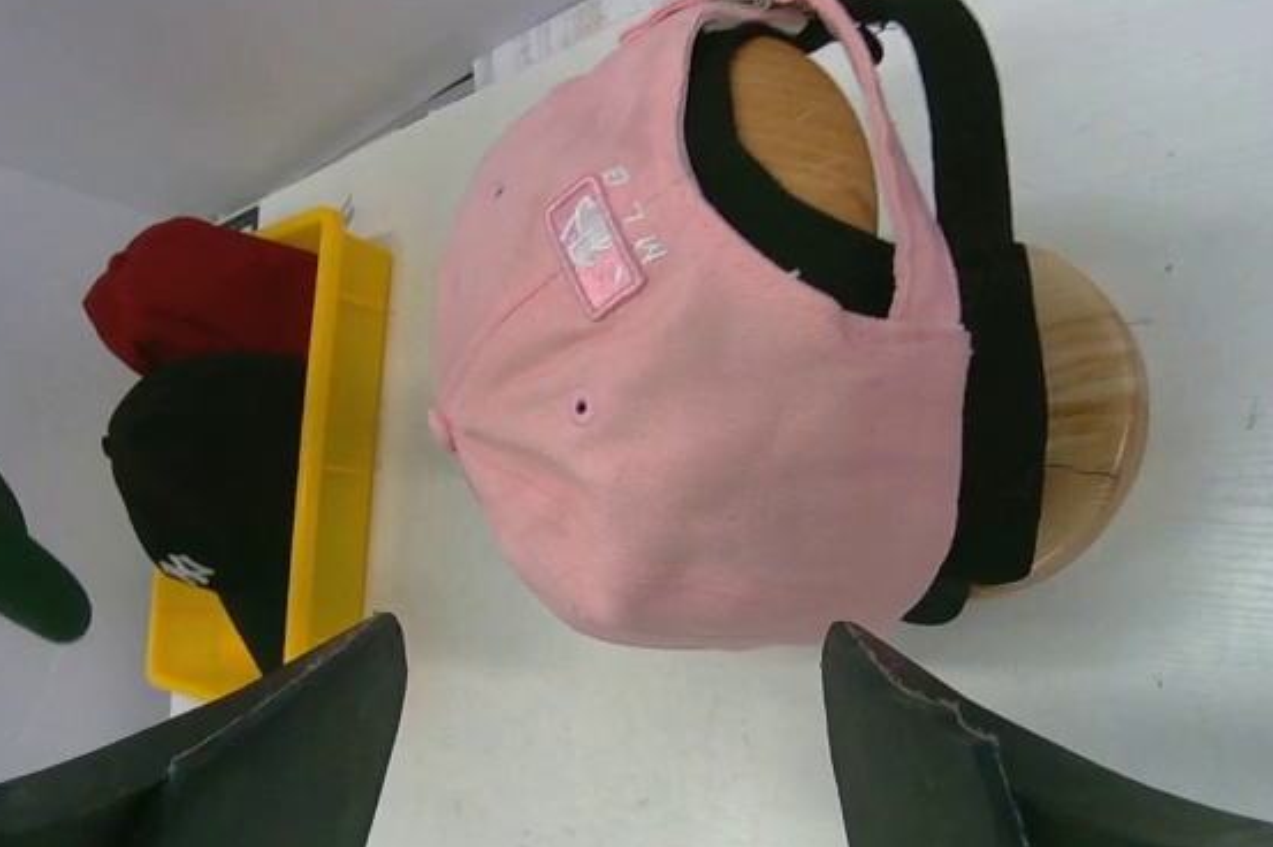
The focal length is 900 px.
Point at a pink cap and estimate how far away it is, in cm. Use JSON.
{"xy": [696, 410], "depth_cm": 20.1}
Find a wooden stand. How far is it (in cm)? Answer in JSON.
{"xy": [1076, 399], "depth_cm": 34.8}
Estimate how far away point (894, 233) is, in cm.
20.2
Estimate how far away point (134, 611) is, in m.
0.90
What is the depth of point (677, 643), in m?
0.25
